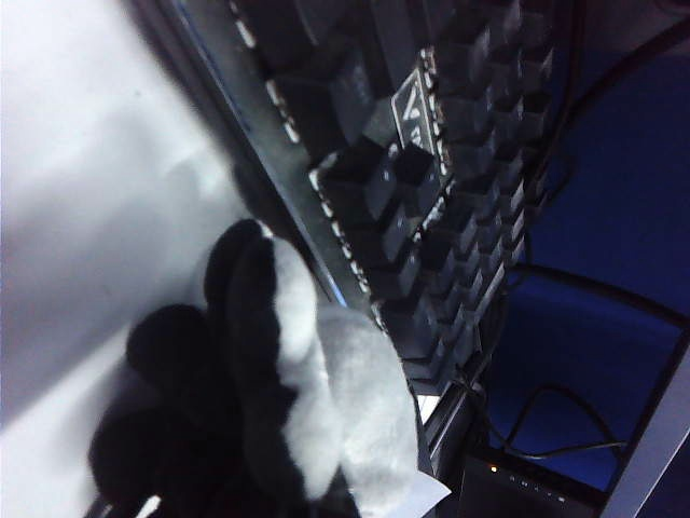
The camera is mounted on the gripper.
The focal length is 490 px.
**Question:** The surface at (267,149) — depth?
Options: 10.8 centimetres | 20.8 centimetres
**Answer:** 10.8 centimetres

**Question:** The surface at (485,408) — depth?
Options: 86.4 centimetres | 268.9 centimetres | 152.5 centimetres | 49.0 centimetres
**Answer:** 49.0 centimetres

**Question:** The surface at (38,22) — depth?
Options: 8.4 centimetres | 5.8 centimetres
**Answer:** 8.4 centimetres

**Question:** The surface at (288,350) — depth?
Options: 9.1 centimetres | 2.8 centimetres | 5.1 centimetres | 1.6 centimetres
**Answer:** 9.1 centimetres

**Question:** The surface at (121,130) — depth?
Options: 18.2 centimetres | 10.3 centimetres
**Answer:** 10.3 centimetres

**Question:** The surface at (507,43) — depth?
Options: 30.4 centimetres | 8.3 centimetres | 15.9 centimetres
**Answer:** 15.9 centimetres

